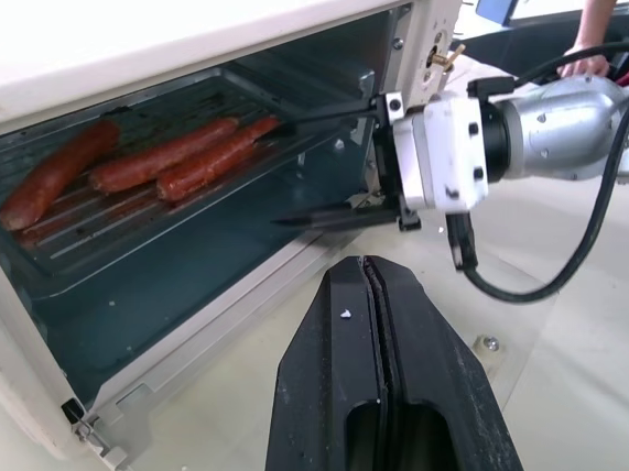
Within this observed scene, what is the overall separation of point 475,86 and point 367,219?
0.097m

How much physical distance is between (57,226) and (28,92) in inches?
6.17

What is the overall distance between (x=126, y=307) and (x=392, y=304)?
0.777 feet

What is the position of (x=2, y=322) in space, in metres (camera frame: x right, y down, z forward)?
(-0.099, 0.028, 0.138)

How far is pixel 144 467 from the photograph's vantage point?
21.0 centimetres

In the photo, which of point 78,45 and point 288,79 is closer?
point 78,45

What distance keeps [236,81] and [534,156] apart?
0.836ft

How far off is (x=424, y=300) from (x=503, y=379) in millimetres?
234

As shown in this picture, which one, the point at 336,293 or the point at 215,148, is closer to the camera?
the point at 336,293

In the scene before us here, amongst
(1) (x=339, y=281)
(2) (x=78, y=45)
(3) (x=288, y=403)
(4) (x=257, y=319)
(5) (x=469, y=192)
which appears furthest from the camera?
(4) (x=257, y=319)

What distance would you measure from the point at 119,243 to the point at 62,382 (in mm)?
80

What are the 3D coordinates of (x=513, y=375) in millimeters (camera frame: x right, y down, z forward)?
(128, 90, 273)

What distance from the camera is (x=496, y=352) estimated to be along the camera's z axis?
28.4 cm

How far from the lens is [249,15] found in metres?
0.157

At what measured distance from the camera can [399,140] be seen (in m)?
0.219

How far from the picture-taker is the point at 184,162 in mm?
267

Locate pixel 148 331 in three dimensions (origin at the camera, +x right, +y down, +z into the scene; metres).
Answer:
(-0.099, 0.057, 0.258)

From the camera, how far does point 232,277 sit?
29.3 cm

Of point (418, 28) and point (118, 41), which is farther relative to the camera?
point (418, 28)

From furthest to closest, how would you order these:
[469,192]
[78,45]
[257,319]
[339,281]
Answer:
[257,319], [469,192], [78,45], [339,281]

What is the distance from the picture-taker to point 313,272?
308 millimetres

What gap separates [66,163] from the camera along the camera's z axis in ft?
0.888

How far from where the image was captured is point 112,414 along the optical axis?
0.221 meters
